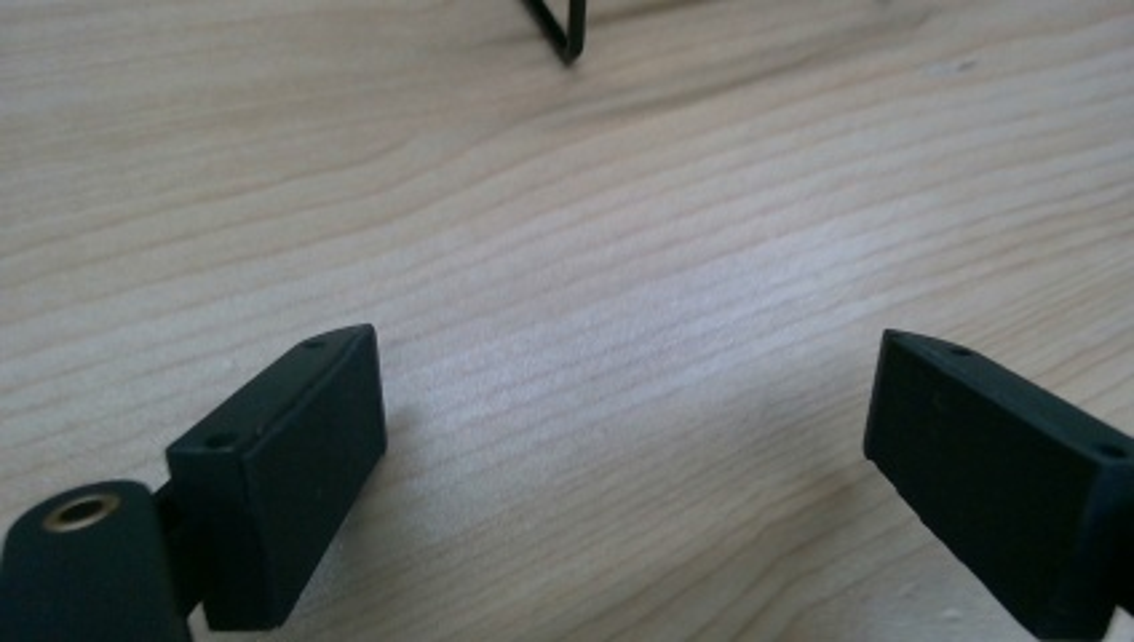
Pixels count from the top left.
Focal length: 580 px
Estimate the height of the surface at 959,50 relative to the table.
It's 0 mm up.

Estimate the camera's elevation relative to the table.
The camera is at 101 mm.

